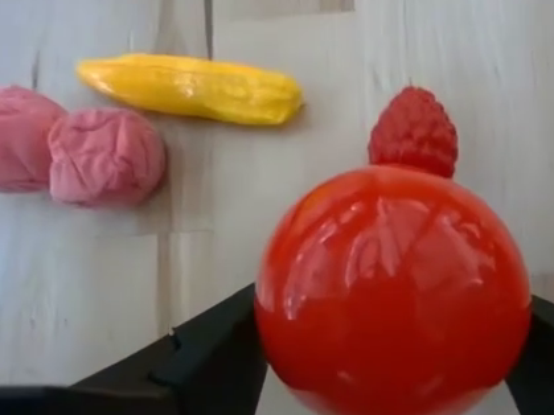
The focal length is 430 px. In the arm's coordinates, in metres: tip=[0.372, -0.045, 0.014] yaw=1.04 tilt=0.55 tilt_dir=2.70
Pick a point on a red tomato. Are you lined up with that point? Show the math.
Red tomato: at (393, 286)
Where the gripper would land: (381, 299)
Offset right in the picture: about 0.000 m
Offset up in the picture: about 0.001 m
Picture right, in the arm's axes = (cos(yaw), sin(yaw)) = (cos(1.04), sin(1.04)) = (0.506, 0.862)
Picture up, in the arm's axes = (-sin(yaw), cos(yaw)) = (-0.862, 0.506)
Move = offset right * picture right + offset up * picture up = 0.000 * (0.506, 0.862) + 0.001 * (-0.862, 0.506) = (-0.001, 0.001) m
New position = tip + move = (0.372, -0.045) + (-0.001, 0.001) = (0.371, -0.044) m
Distance to move = sqrt((-0.001)^2 + 0.001^2) = 0.001 m
Lined up (within 0.02 m)? 0.001 < 0.02, so yes
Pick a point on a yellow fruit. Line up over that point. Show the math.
Yellow fruit: at (230, 93)
Where the gripper would land: (381, 299)
Offset right in the picture: about -0.040 m
Offset up in the picture: about 0.055 m
Picture right, in the arm's axes = (cos(yaw), sin(yaw)) = (cos(1.04), sin(1.04)) = (0.506, 0.862)
Picture up, in the arm's axes = (-sin(yaw), cos(yaw)) = (-0.862, 0.506)
Move = offset right * picture right + offset up * picture up = -0.040 * (0.506, 0.862) + 0.055 * (-0.862, 0.506) = (-0.068, -0.007) m
New position = tip + move = (0.372, -0.045) + (-0.068, -0.007) = (0.304, -0.052) m
Distance to move = sqrt((-0.068)^2 + (-0.007)^2) = 0.068 m
Lined up before the move (within 0.02 m)? 0.068 >= 0.02, so no
